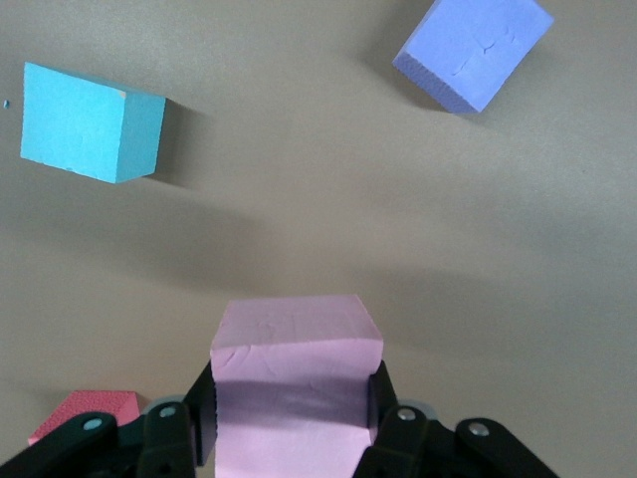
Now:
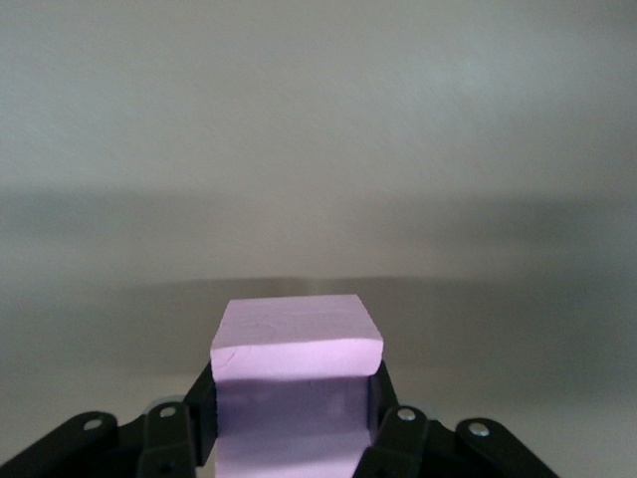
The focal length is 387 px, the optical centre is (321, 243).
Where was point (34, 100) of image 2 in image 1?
[388, 269]
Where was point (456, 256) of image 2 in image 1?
[614, 425]
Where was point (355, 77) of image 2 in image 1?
[599, 304]
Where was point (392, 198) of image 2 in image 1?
[588, 380]
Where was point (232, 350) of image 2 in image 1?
moved
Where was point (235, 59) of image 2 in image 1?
[526, 275]
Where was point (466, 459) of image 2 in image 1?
on the gripper
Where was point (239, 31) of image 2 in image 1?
[537, 259]
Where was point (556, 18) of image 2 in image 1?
out of view
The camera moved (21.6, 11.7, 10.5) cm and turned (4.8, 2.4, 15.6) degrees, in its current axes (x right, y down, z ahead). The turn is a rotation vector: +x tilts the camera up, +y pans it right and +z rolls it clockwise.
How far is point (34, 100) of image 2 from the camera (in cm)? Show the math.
Match in image 1: (388, 269)
Lens distortion: small
Without the rotation = (388, 269) rotated by (-4.8, -2.4, -15.6) degrees = (381, 284)
Shift in x = 381 - 34 = 347 px
Pixels from centre = 381 - 321 = 60 px
Depth = (focal length × move right - pixels from centre × move ahead) / shift = (387 × 21.6 - 60 × 10.5) / 347 = (8359.2 - 630) / 347 = 7729.2 / 347 = 22.3 cm
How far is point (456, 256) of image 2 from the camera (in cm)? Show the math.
Match in image 1: (614, 425)
Lens distortion: small
Without the rotation = (614, 425) rotated by (-4.8, -2.4, -15.6) degrees = (641, 374)
Shift in x = 641 - 456 = 185 px
Pixels from centre = 641 - 321 = 320 px
Depth = (focal length × move right - pixels from centre × move ahead) / shift = (387 × 21.6 - 320 × 10.5) / 185 = (8359.2 - 3360) / 185 = 4999.2 / 185 = 27.0 cm
